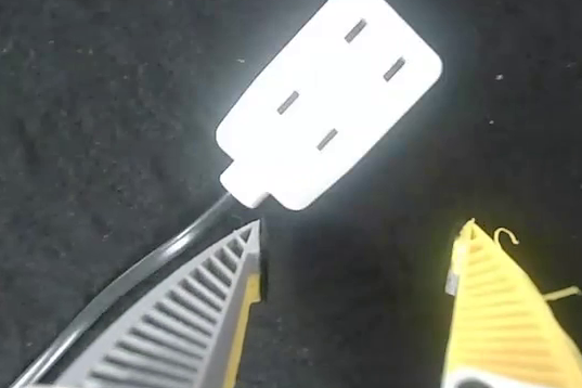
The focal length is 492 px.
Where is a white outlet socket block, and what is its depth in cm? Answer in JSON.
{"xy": [328, 94], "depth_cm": 11.9}
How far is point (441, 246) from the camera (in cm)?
13.7
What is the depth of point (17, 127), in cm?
13.5
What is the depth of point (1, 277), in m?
0.14
